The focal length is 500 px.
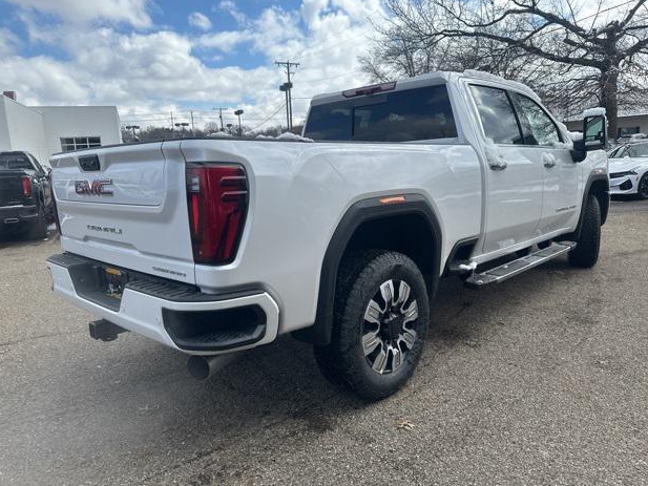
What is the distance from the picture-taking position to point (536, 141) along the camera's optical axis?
4764mm

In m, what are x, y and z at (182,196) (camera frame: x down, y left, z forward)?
(-0.20, 0.63, 2.20)

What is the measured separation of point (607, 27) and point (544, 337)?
2356 centimetres

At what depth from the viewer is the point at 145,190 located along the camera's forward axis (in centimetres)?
241

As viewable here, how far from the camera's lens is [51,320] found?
4.85 metres

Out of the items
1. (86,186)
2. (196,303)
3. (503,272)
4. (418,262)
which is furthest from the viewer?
(503,272)

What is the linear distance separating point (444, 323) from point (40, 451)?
10.3 ft

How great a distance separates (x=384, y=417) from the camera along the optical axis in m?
2.91

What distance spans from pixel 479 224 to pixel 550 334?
3.88ft

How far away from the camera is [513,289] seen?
17.8 feet

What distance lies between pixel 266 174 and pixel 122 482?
5.38ft

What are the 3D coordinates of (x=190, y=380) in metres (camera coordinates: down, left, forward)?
(0.95, 0.92, 3.46)

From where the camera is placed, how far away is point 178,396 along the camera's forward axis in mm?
3248

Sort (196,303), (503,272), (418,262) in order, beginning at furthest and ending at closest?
(503,272) → (418,262) → (196,303)

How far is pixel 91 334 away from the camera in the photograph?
2939 millimetres

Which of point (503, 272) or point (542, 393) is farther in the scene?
point (503, 272)

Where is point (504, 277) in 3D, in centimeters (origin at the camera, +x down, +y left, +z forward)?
(27, -143, 395)

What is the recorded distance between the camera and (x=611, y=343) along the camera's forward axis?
3856mm

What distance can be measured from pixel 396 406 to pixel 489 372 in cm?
83

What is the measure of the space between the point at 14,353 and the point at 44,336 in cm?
36

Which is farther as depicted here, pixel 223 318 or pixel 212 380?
pixel 212 380

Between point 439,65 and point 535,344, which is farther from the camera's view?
point 439,65

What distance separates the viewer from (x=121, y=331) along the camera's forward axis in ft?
9.72
